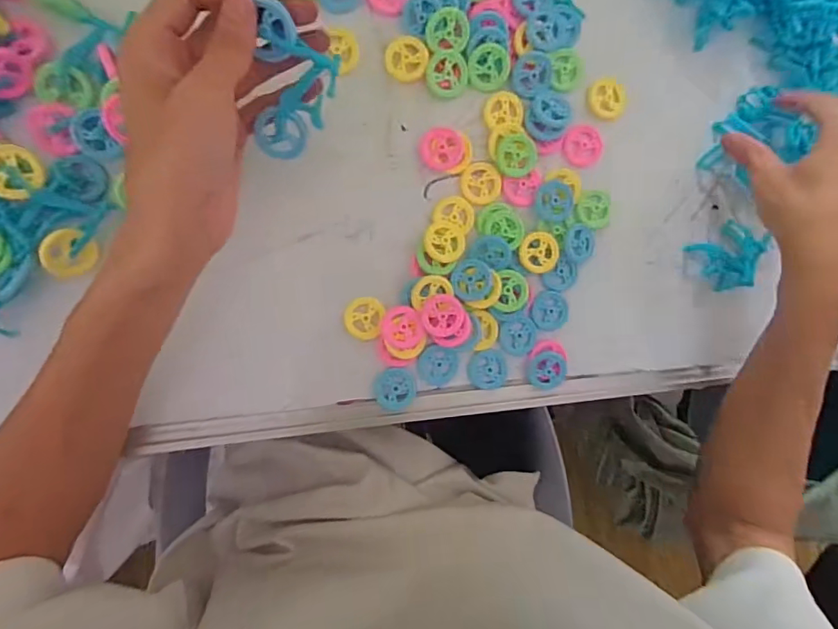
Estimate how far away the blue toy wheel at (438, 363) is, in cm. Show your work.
Edge pixels: (436, 344), (436, 388)
True size ≈ 3.1 cm
Apparent size = 388 - 344 = 44 px
Focal length ≈ 490 px
Depth = focal length * true size / apparent size = 490 * 3.1 / 44 = 34.5 cm
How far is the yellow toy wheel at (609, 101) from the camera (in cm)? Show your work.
Edge pixels: (606, 77), (606, 120)
True size ≈ 3.2 cm
Apparent size = 120 - 77 = 43 px
Depth = focal length * true size / apparent size = 490 * 3.2 / 43 = 36.5 cm
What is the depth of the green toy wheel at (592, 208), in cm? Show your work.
Edge pixels: (593, 190), (594, 229)
True size ≈ 3.0 cm
Apparent size = sqrt((594 - 593)^2 + (229 - 190)^2) = 39 px
Depth = focal length * true size / apparent size = 490 * 3.0 / 39 = 37.7 cm
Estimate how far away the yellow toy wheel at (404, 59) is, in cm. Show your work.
Edge pixels: (406, 35), (406, 83)
True size ≈ 3.3 cm
Apparent size = 83 - 35 = 48 px
Depth = focal length * true size / apparent size = 490 * 3.3 / 48 = 33.7 cm
